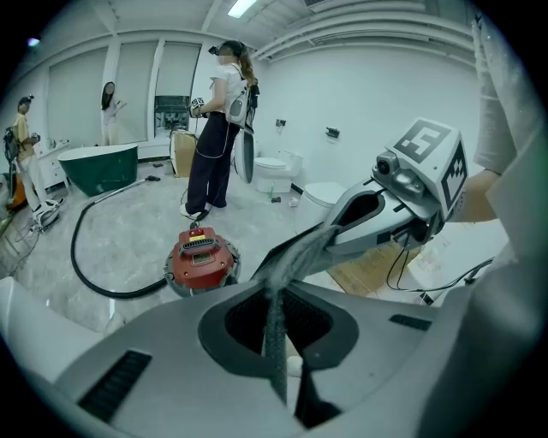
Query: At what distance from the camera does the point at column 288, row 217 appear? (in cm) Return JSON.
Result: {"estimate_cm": 150.2}
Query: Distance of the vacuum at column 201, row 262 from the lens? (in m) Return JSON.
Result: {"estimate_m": 0.382}
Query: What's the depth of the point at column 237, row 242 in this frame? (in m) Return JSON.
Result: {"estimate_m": 1.028}
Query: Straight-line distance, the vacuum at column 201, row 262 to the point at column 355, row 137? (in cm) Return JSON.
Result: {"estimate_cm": 189.5}
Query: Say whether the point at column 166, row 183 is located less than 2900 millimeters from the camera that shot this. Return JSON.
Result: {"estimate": true}
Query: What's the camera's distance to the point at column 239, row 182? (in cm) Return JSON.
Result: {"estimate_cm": 197.7}
